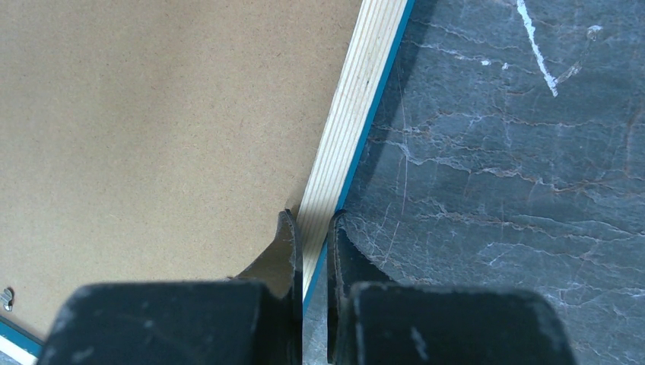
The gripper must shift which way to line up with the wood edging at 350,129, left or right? Right.
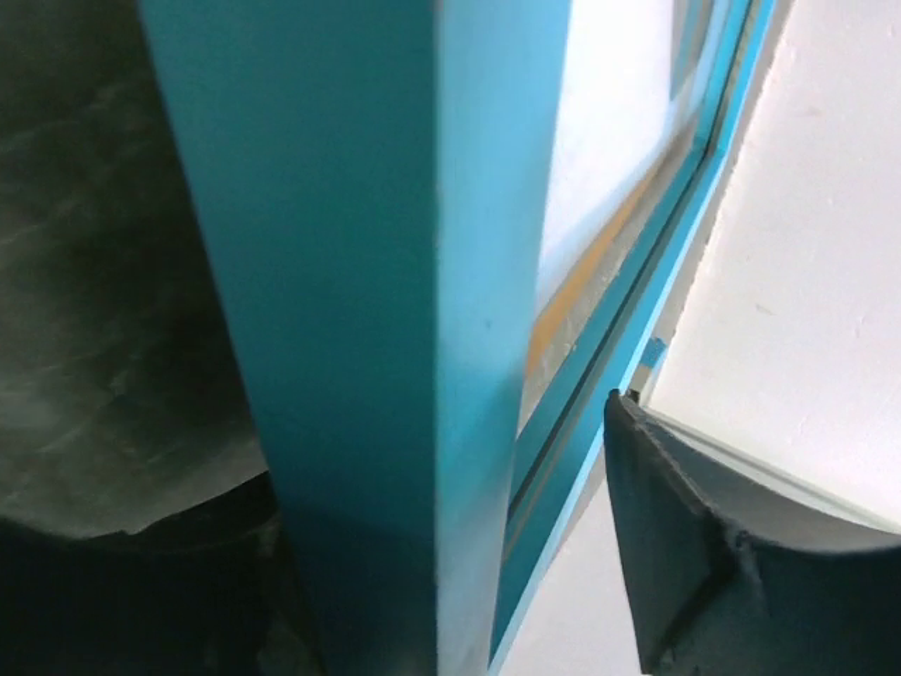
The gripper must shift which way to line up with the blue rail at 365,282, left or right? Left.
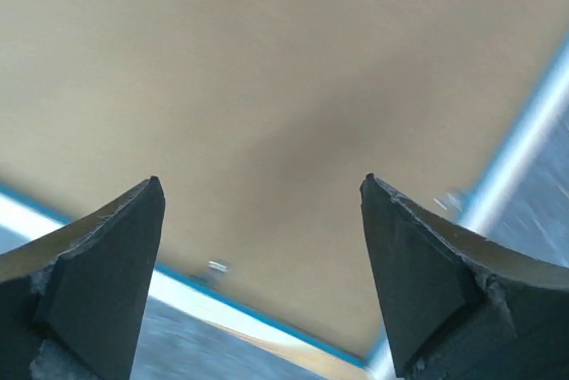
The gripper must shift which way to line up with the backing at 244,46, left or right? Left.
